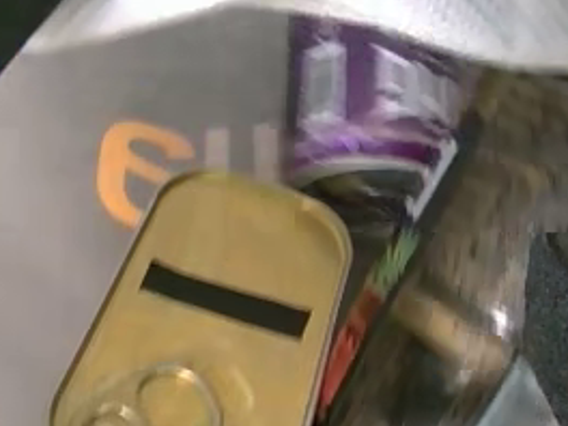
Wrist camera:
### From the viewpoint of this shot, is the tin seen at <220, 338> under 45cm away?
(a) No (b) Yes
b

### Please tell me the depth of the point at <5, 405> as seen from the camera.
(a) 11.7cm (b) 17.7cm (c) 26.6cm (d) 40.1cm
c

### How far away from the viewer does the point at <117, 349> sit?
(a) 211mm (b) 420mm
a

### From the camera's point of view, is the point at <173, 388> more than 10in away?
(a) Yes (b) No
b

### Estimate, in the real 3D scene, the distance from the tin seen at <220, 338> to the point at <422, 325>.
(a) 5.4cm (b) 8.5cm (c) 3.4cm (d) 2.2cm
a

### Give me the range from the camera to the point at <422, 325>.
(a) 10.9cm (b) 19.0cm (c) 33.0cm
b

